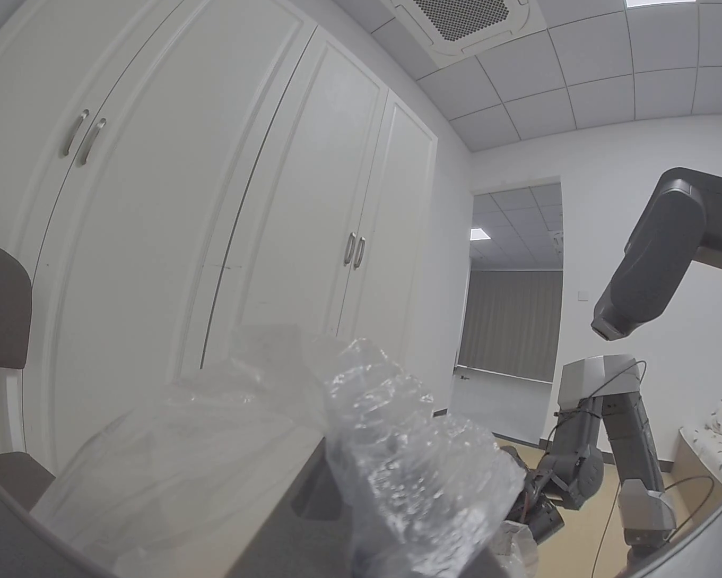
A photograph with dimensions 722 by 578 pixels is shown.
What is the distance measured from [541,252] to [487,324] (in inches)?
75.47

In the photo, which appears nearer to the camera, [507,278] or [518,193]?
[518,193]

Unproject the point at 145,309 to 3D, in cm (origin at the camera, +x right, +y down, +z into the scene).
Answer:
(-46.1, 5.0, 49.8)

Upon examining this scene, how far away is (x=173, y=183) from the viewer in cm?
51.8

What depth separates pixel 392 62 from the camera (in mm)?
1875

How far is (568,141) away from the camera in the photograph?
2.05m

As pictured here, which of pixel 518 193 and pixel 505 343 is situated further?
pixel 505 343

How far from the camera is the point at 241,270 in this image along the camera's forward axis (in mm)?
652

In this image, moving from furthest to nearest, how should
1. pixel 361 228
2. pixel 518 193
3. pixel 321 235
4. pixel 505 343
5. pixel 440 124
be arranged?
1. pixel 505 343
2. pixel 518 193
3. pixel 440 124
4. pixel 361 228
5. pixel 321 235

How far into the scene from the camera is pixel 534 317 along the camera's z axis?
5471 mm

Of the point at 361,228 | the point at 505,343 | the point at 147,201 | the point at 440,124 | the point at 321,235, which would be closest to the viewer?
the point at 147,201

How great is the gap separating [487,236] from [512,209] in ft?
3.92

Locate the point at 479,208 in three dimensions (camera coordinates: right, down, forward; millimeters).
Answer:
(1878, -1252, 4018)

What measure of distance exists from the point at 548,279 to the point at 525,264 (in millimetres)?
645

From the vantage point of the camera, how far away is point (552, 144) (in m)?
2.17

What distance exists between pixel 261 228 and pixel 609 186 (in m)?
2.73

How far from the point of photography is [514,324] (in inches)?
223.86

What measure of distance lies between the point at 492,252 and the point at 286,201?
19.527ft

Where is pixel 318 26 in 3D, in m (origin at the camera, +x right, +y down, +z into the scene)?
(-0.154, -0.925, 0.720)

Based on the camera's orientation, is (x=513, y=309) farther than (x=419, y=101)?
Yes

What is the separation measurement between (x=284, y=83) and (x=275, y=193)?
0.36 metres

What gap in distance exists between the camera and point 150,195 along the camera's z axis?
0.49m

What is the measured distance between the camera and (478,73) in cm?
179.3
